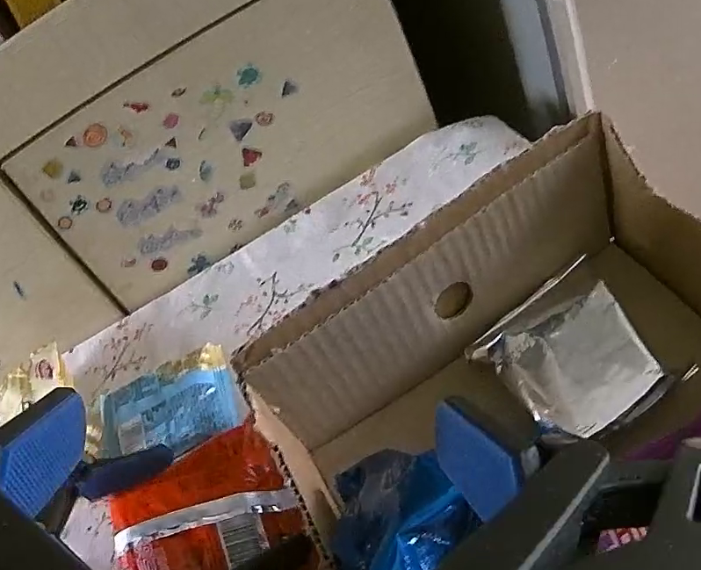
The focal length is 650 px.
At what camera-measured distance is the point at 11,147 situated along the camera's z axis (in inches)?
13.57

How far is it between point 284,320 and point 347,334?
1.15 inches

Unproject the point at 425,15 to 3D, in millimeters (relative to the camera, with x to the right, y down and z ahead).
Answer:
(66, -217, 499)

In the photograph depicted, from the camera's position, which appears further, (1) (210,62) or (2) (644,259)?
(1) (210,62)

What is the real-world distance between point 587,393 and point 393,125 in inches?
10.38

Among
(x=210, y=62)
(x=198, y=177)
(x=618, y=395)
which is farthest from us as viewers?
(x=198, y=177)

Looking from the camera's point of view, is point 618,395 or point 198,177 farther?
point 198,177

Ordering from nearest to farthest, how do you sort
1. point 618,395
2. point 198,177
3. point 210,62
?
point 618,395 → point 210,62 → point 198,177

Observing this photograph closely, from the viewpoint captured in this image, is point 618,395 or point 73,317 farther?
point 73,317

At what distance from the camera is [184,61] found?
0.36 meters

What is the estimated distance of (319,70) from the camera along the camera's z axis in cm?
40.0

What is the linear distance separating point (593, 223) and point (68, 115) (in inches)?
11.66

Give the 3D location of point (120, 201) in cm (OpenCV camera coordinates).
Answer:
(-14.6, -5.3, 39.7)

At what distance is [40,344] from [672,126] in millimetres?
482

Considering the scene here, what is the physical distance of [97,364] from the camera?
16.88 inches

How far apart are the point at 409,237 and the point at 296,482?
0.10m

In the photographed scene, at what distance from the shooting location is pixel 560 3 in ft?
1.12

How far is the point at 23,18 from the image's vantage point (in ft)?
1.08

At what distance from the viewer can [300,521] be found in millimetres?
279

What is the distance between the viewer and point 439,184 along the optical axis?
1.351 ft

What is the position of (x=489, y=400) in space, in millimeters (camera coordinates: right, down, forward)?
(63, 52, 289)

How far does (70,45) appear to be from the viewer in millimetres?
327

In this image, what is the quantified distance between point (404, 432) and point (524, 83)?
307 millimetres
